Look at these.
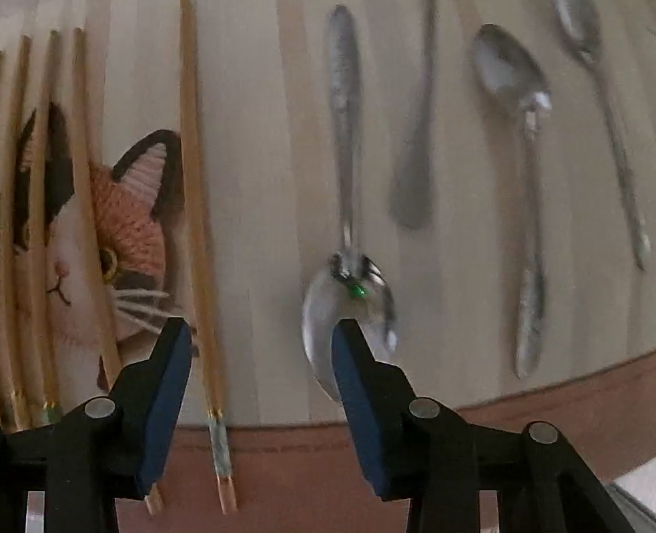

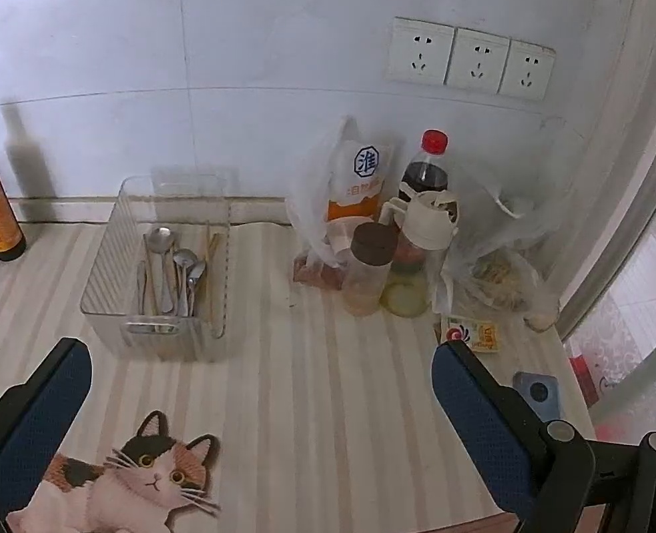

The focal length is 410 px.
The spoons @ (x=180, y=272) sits 56 centimeters from the camera.
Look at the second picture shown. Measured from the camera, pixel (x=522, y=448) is 7 centimeters away.
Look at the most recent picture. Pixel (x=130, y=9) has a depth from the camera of 39 centimeters.
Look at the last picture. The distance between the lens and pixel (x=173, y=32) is 42 centimeters.
